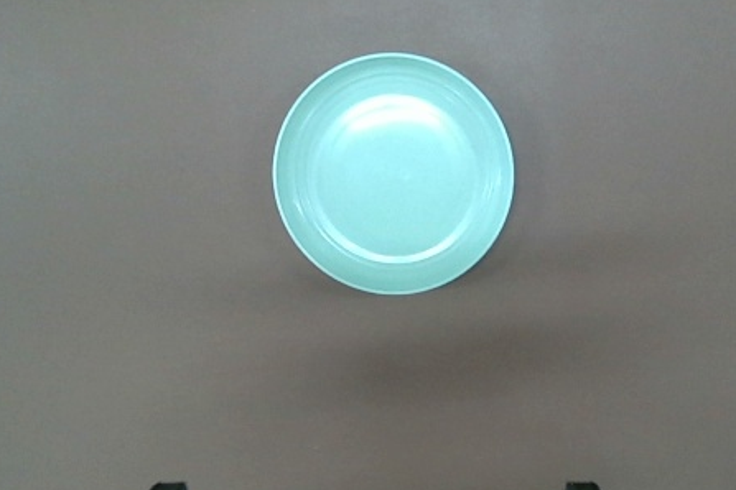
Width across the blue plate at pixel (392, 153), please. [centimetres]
19.6
